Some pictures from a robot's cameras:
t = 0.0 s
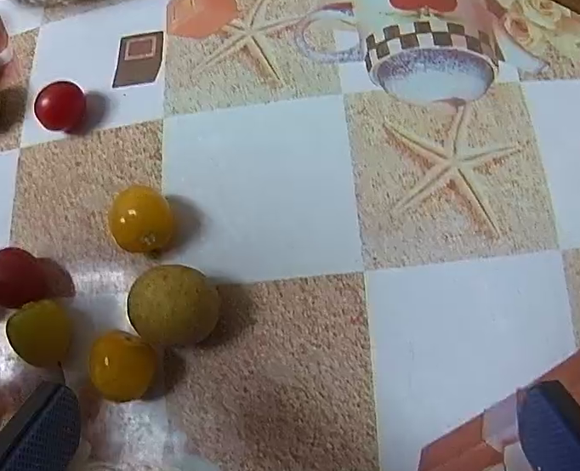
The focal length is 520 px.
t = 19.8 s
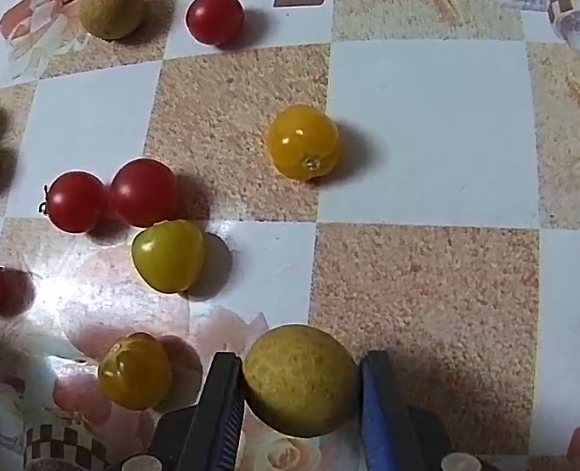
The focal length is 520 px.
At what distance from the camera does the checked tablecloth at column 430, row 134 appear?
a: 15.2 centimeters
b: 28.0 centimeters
a
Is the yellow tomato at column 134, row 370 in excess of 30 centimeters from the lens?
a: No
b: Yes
a
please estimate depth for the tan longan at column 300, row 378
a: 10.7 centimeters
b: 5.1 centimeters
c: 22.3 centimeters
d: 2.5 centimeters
a
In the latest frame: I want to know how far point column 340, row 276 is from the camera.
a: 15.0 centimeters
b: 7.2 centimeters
a
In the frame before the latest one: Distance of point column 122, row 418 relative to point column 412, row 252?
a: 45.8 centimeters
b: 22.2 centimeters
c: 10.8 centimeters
c
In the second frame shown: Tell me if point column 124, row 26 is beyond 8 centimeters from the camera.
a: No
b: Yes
b
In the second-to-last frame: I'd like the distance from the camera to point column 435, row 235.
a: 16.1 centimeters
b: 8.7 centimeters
a
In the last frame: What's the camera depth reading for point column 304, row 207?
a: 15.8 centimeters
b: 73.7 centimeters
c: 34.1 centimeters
a
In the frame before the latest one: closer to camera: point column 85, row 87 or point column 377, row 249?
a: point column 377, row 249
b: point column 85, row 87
a
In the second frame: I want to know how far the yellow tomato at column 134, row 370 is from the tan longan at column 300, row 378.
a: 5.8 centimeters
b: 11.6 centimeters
a
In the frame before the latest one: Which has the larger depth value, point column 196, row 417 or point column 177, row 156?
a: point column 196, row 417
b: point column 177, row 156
b
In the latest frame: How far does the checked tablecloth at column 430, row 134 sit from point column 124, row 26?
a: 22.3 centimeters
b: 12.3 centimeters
b
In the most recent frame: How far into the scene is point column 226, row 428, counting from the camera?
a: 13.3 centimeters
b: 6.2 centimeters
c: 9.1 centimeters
c
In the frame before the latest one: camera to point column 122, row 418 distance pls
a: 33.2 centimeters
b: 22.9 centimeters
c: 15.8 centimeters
c
